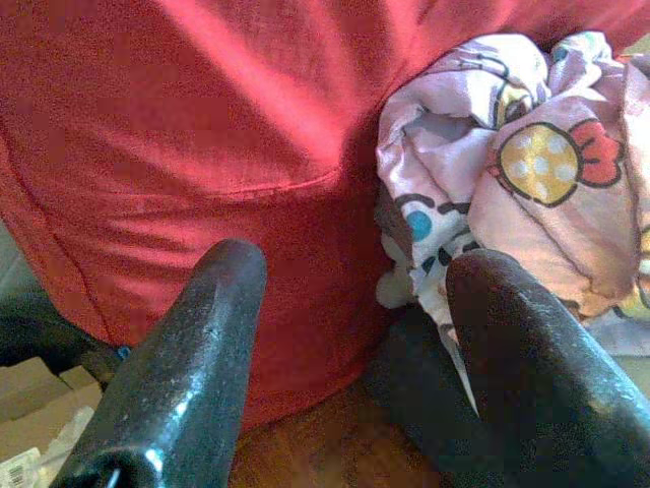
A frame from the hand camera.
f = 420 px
Query: how far the pink cartoon-print blanket at (529, 184) from the spot at (121, 201)
Result: 12in.
Query: Which one is farther, camera-wise: the spot at (217, 159) or the spot at (332, 177)?
Result: The spot at (332, 177).
Query: What depth does the camera see the spot at (121, 201) at?
Result: 10in.
Query: Determine whether the pink cartoon-print blanket at (529, 184) is located at a distance greater than 8in from the camera. Return a boolean.
Result: True
Query: Please report the distance between the lens and the spot at (436, 253).
Result: 14in.
